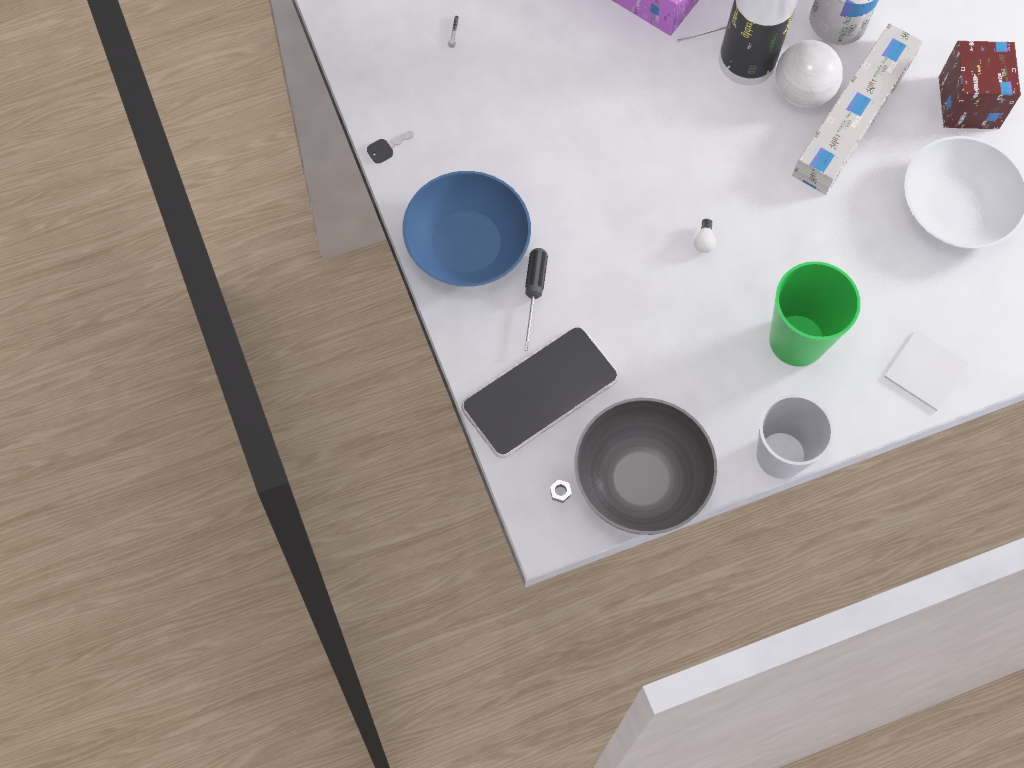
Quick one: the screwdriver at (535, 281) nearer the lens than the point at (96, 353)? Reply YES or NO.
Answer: YES.
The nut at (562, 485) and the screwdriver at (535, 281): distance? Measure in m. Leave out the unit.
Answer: 0.22
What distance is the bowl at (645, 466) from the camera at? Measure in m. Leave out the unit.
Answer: 1.61
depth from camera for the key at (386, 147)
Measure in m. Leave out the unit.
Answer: 1.73
